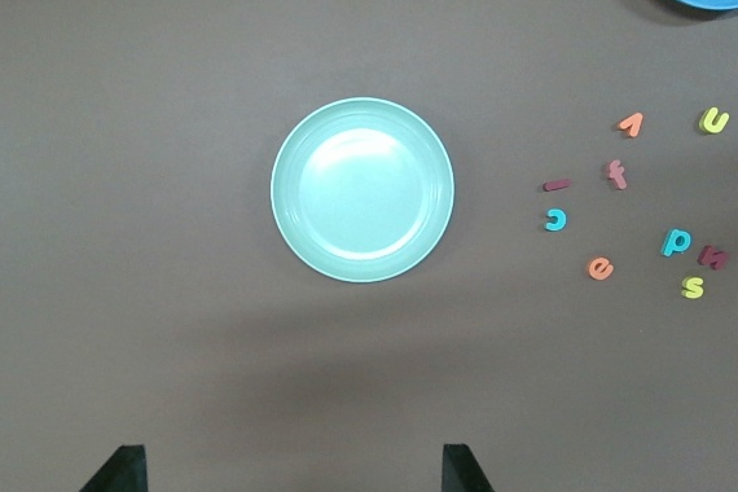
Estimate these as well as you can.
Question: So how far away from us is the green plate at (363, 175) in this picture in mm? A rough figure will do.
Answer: 556

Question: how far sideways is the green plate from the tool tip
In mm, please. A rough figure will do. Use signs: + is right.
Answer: +49

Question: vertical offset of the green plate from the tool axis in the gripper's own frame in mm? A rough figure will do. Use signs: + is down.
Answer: -127

